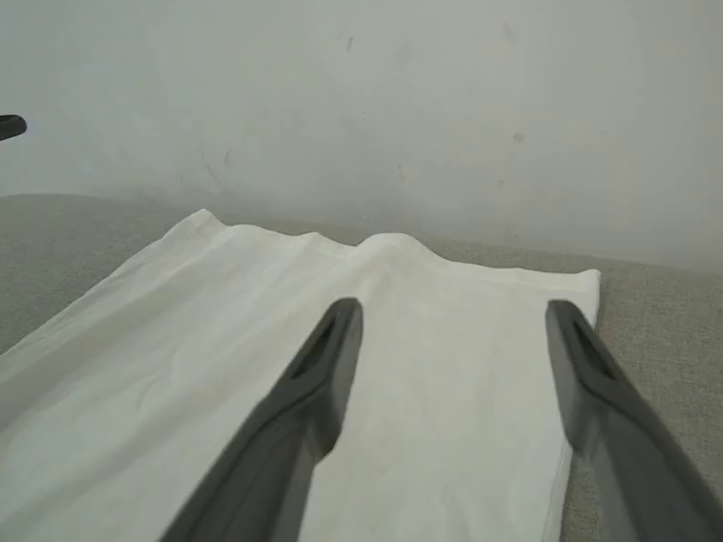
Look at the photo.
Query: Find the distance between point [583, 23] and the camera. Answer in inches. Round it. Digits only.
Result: 13
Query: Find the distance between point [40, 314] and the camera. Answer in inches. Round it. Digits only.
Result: 15
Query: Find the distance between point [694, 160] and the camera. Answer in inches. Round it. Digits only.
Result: 14
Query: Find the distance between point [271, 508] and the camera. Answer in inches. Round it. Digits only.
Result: 3
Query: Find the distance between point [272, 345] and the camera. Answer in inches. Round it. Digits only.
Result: 12
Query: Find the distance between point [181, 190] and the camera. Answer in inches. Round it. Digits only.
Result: 27
